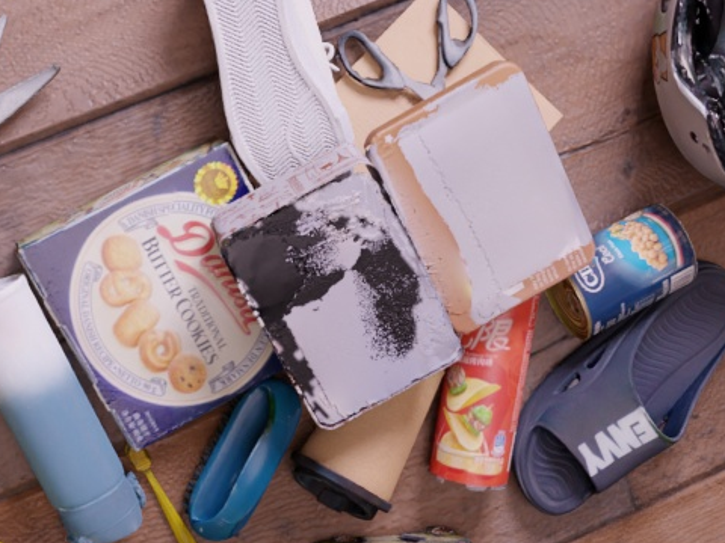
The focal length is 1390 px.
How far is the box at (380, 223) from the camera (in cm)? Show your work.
Edges: (263, 325), (563, 165)
Physical span parallel to the image plane ≈ 25.4 cm
Span in pixels = √((563 - 263)² + (325 - 165)²) = 340 px
Distance = focal length × physical span / span in pixels = 1390 × 25.4 / 340 = 103.8 cm
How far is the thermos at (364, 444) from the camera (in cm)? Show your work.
Edges: (424, 378), (366, 521)
Physical span parallel to the image plane ≈ 12.5 cm
Span in pixels = √((424 - 366)² + (521 - 378)²) = 154 px
Distance = focal length × physical span / span in pixels = 1390 × 12.5 / 154 = 112.8 cm
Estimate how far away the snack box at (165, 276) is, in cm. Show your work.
Edges: (115, 188), (233, 399)
Physical span parallel to the image plane ≈ 18.7 cm
Span in pixels = √((233 - 115)² + (399 - 188)²) = 242 px
Distance = focal length × physical span / span in pixels = 1390 × 18.7 / 242 = 107.4 cm
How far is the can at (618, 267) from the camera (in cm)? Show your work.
Edges: (551, 308), (687, 233)
Physical span parallel to the image plane ≈ 13.0 cm
Span in pixels = √((687 - 551)² + (308 - 233)²) = 155 px
Distance = focal length × physical span / span in pixels = 1390 × 13.0 / 155 = 116.6 cm
